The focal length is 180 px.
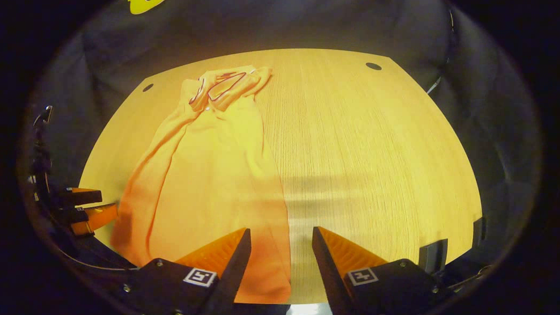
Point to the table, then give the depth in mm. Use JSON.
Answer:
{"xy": [378, 165], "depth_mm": 215}

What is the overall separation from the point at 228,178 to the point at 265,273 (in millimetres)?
144

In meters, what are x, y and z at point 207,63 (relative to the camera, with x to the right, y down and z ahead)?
(-0.289, -0.424, 0.541)

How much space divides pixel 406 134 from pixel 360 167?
133mm

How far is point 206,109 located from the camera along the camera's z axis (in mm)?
323

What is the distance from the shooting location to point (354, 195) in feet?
0.642

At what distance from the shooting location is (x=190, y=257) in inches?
3.37

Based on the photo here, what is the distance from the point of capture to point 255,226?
0.183 metres

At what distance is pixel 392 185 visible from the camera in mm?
194

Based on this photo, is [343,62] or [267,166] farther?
[343,62]

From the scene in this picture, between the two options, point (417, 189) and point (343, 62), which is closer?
point (417, 189)

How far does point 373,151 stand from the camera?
0.754ft

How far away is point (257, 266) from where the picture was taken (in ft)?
0.503

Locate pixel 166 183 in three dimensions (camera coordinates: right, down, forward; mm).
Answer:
(-174, 45, 220)

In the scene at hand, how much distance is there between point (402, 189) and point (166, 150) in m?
0.377

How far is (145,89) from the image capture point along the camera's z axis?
494 millimetres

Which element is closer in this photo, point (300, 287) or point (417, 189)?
point (300, 287)

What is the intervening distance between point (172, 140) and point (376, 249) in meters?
0.364
